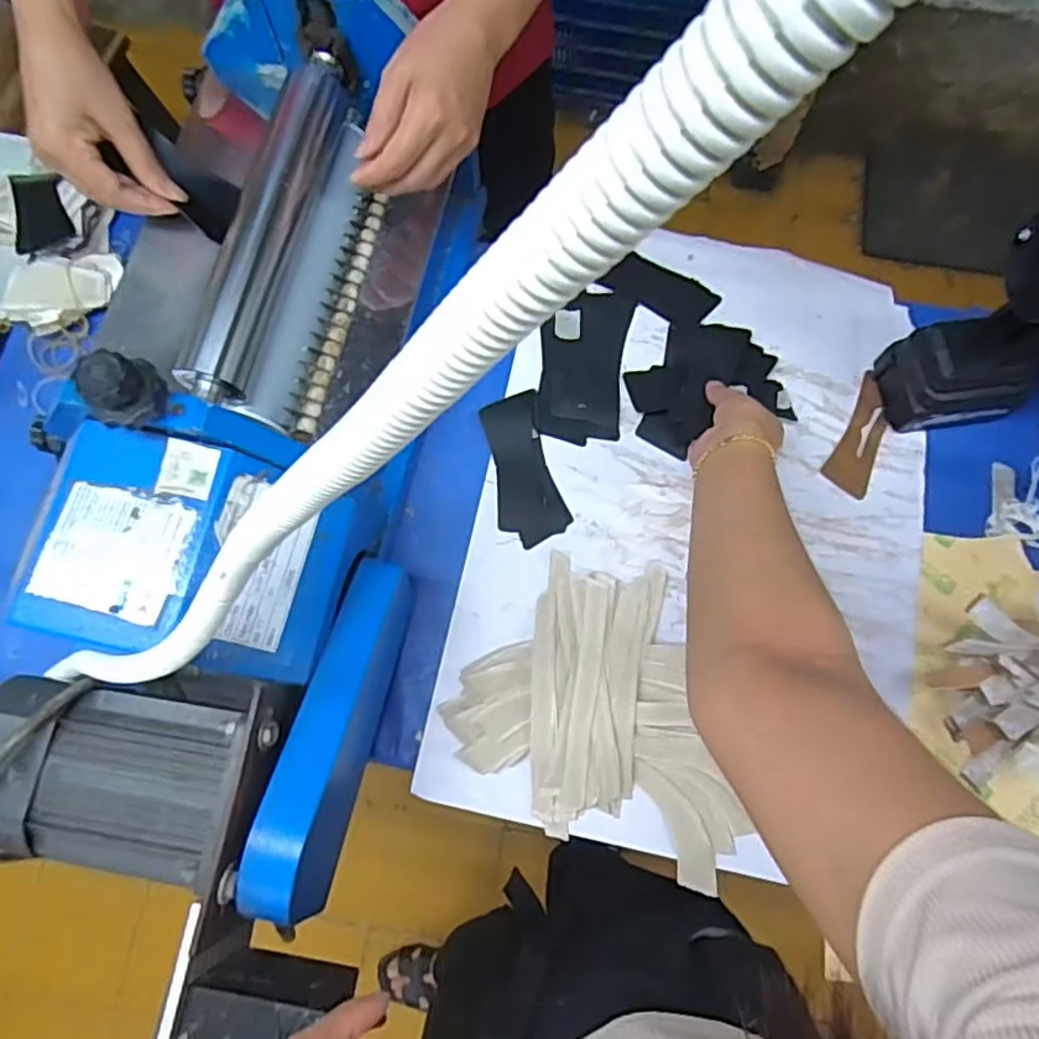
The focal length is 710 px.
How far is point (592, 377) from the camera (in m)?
0.68
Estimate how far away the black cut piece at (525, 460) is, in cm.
65.2
